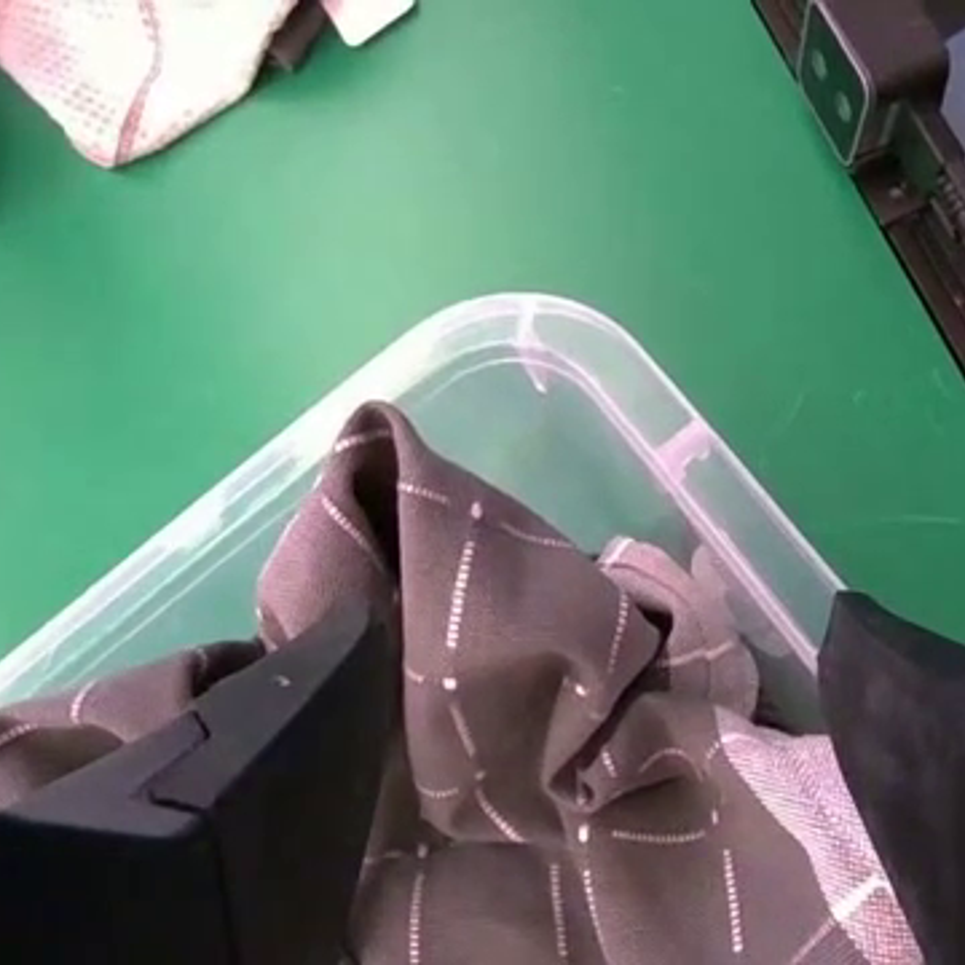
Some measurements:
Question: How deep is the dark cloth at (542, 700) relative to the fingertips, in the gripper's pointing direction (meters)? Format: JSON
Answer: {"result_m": 0.048}

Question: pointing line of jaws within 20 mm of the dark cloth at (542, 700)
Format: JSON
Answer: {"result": false}

